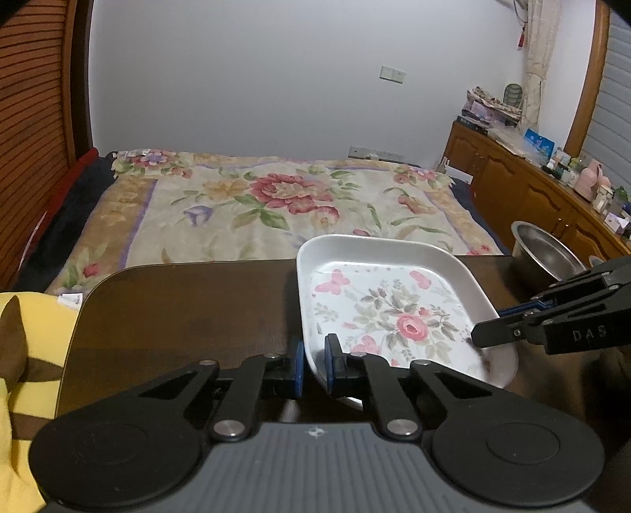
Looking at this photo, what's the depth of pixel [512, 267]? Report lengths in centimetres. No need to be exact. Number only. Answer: 30
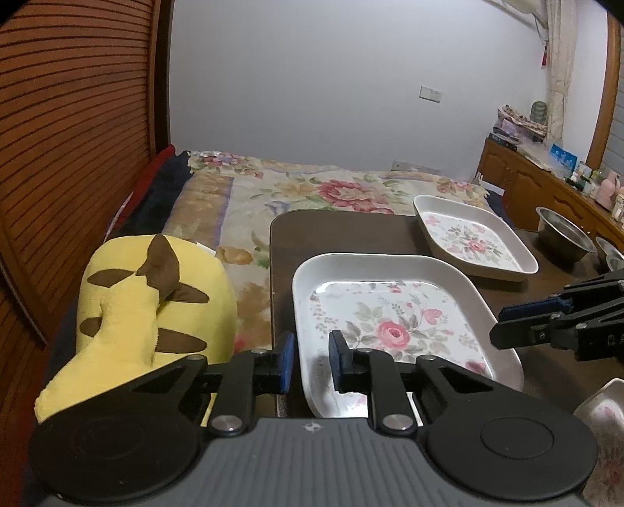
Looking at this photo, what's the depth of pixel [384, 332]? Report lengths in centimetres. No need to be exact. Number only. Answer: 20
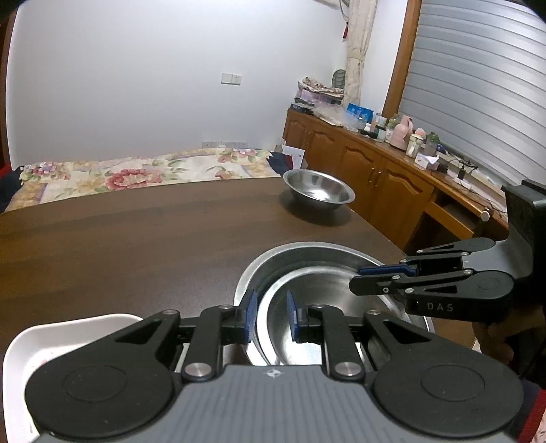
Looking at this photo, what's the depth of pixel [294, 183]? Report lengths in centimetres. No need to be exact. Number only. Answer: 47
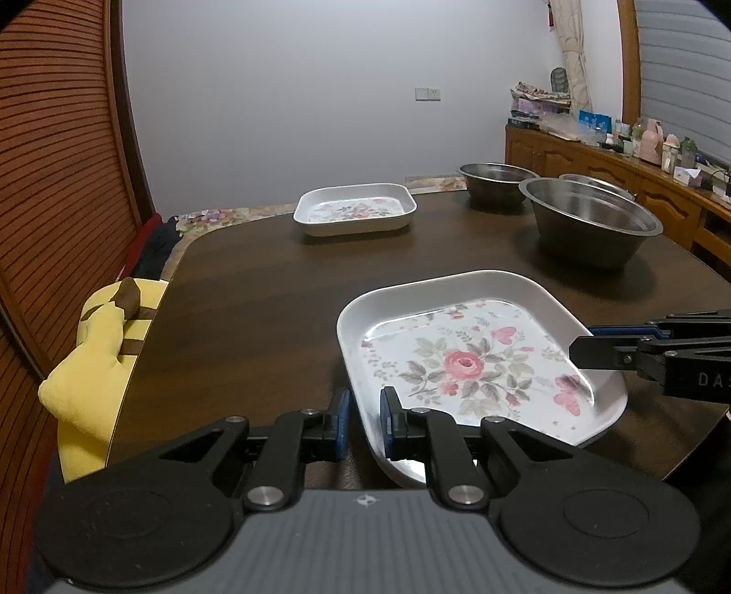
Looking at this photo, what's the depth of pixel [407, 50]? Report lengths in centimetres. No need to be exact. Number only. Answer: 159
